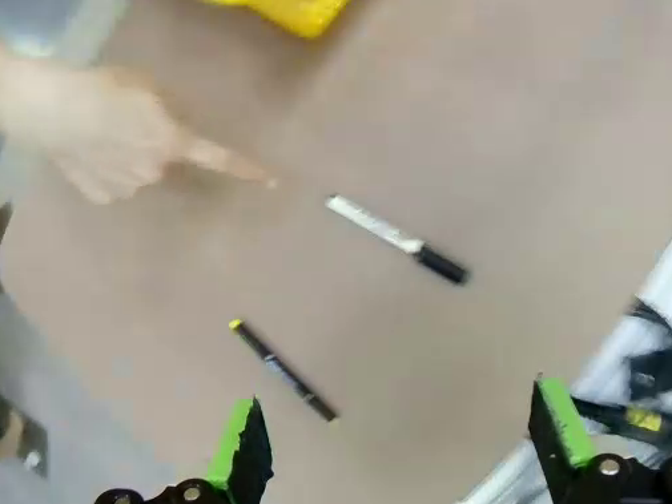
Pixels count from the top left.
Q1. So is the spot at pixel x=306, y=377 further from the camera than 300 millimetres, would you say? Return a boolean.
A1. True

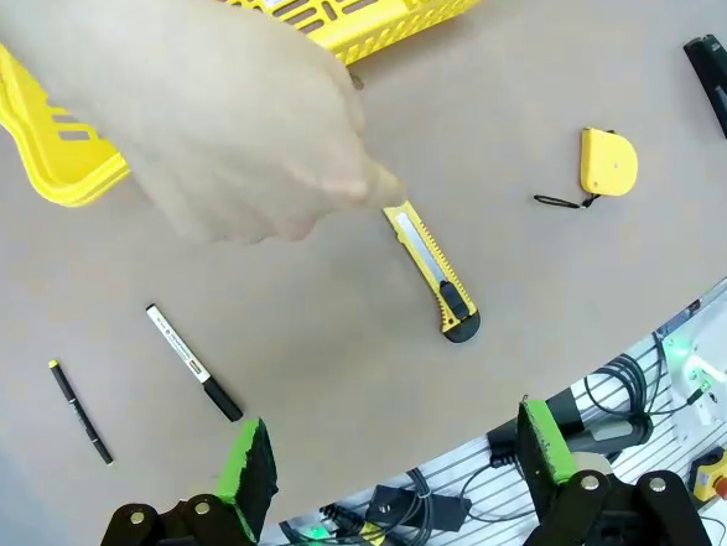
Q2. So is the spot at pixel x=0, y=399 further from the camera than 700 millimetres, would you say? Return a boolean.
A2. False

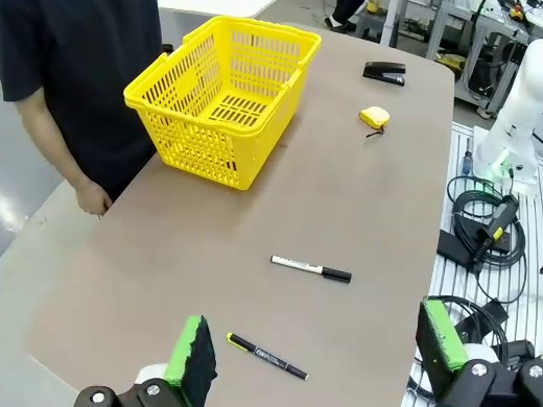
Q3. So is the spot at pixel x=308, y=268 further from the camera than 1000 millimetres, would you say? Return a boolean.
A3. False

